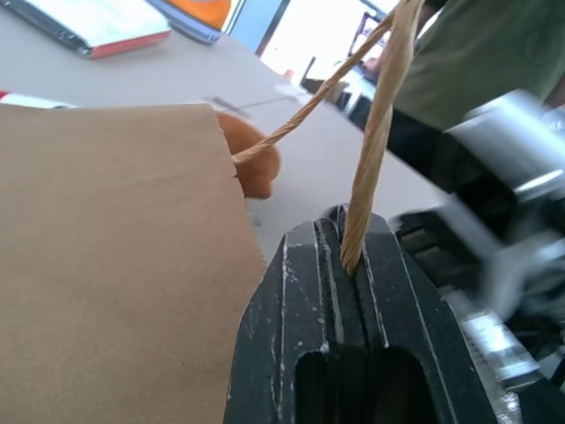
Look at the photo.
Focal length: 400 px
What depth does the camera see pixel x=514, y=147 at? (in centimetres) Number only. 13.1
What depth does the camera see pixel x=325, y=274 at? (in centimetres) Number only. 6.9
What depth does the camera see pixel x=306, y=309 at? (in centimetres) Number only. 6.2
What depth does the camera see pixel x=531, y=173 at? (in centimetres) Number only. 12.4
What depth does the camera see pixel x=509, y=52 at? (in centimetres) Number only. 86.4
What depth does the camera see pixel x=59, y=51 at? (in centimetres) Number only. 37.2
